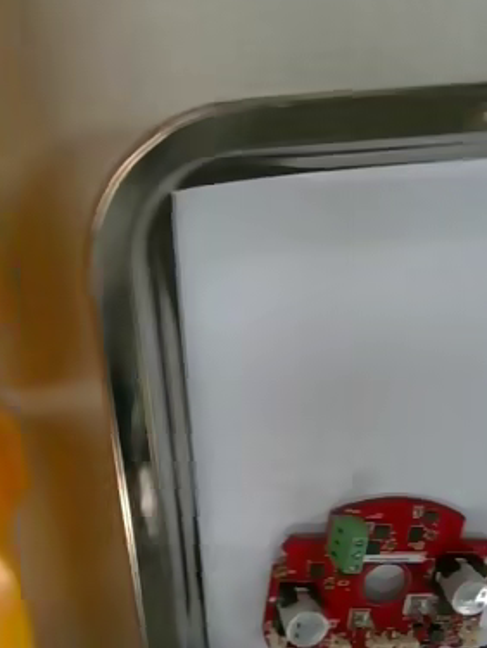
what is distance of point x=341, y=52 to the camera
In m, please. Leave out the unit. 0.189
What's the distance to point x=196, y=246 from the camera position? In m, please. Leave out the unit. 0.200
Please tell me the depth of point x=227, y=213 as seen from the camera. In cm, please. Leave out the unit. 19.8
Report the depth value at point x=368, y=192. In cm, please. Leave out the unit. 20.4
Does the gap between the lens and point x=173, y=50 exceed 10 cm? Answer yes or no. yes
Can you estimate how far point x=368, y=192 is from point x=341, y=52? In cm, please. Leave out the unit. 3.9
